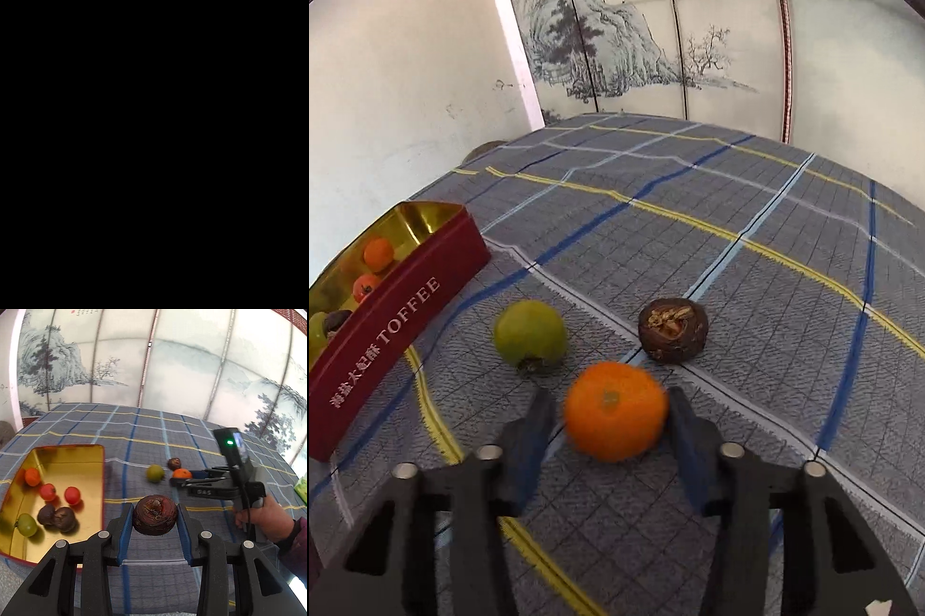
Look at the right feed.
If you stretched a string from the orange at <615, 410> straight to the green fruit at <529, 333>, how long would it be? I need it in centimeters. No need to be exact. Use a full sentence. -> The distance separating the orange at <615, 410> and the green fruit at <529, 333> is roughly 5 cm.
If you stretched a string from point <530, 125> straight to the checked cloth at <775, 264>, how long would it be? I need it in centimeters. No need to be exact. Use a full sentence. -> The distance separating point <530, 125> and the checked cloth at <775, 264> is roughly 188 cm.
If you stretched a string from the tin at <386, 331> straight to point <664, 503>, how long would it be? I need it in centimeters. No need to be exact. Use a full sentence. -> The distance separating the tin at <386, 331> and point <664, 503> is roughly 19 cm.
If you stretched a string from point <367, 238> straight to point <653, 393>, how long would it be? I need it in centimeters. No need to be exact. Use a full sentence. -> The distance separating point <367, 238> and point <653, 393> is roughly 35 cm.
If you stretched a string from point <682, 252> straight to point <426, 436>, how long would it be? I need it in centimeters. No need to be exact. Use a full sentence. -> The distance separating point <682, 252> and point <426, 436> is roughly 20 cm.
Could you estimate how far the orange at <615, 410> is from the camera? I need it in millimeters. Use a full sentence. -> The distance from the camera to the orange at <615, 410> is 96 mm.
